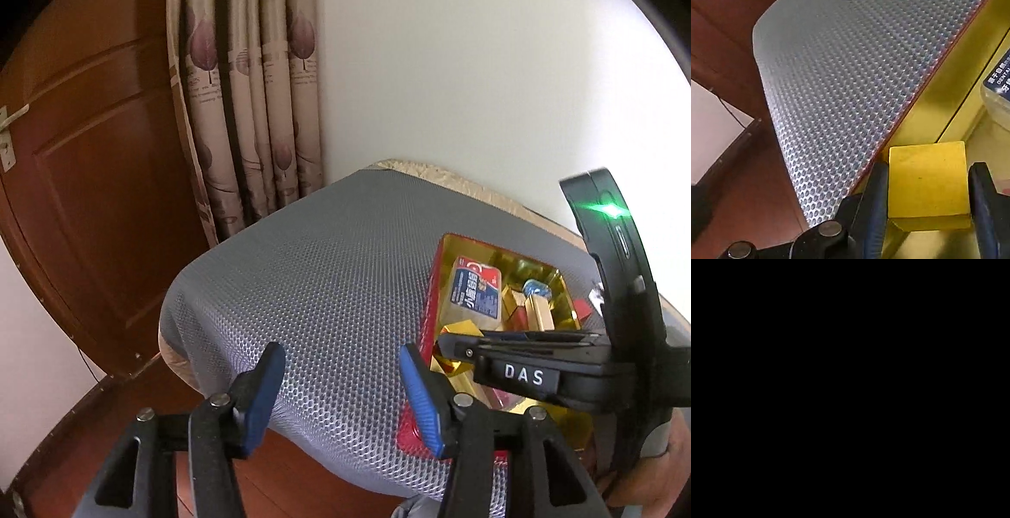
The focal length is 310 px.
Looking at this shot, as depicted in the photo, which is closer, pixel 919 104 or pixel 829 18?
pixel 919 104

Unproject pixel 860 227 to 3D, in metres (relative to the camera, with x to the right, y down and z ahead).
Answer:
(0.002, 0.029, 0.086)

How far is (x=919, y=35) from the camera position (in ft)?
0.667

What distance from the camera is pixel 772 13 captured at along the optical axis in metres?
0.344

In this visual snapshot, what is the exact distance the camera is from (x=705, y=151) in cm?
126.5

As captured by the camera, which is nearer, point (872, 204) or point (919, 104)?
point (872, 204)

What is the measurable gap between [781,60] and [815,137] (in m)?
0.107

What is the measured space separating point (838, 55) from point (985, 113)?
13.0cm

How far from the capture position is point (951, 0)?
20.1cm

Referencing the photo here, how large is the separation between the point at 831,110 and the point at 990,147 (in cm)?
11.5

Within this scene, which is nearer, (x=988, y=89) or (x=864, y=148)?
(x=988, y=89)

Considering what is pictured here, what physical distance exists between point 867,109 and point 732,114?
1086mm

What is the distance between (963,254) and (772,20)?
312 mm

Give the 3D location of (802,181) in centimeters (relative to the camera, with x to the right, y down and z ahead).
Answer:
(-3.5, 3.7, 21.3)

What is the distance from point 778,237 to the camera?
1.111 metres

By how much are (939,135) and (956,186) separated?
5.3 cm

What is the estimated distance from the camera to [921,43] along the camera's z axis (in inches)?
7.85

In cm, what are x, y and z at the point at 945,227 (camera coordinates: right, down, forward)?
(3.7, 4.1, 11.7)

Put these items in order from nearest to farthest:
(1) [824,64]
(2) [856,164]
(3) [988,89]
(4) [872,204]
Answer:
1. (4) [872,204]
2. (3) [988,89]
3. (2) [856,164]
4. (1) [824,64]

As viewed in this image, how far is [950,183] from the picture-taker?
107mm

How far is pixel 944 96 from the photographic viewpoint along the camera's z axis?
14.2 cm

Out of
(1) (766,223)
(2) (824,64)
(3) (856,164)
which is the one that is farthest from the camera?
(1) (766,223)

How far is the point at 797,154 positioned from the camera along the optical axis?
8.86 inches
